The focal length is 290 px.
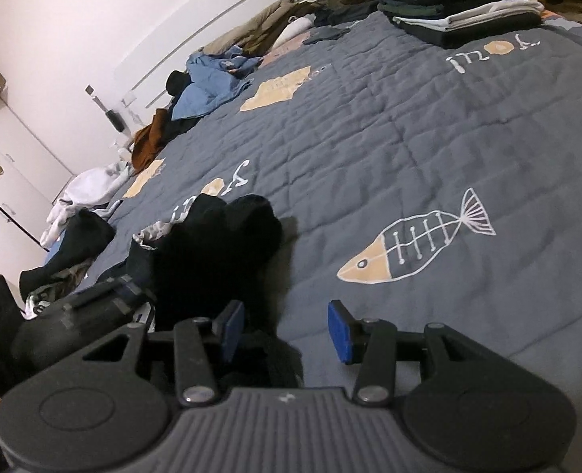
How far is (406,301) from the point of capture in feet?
0.656

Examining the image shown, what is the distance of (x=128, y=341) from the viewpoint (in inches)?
3.05

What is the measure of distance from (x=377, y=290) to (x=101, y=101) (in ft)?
7.414

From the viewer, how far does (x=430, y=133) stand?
0.953 feet

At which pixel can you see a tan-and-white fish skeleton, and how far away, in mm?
(417, 243), 223 mm

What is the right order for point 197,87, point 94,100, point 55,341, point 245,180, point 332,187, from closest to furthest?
point 55,341 → point 332,187 → point 245,180 → point 197,87 → point 94,100

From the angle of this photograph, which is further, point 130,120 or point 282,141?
point 130,120

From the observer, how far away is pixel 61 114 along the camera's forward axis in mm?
1686

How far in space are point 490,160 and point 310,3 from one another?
1.386m

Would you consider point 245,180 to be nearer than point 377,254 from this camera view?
No

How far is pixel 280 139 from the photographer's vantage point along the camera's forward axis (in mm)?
477

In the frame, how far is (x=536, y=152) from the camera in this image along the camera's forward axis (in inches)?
7.70

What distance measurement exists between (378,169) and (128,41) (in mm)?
1887

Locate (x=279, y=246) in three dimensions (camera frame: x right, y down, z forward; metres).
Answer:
(-0.012, 0.011, 0.321)

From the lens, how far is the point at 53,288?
0.690m

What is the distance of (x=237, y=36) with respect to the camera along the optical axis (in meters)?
1.111

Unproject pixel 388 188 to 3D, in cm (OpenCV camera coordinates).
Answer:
(9.7, -4.8, 28.2)

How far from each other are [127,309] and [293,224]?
20.4cm
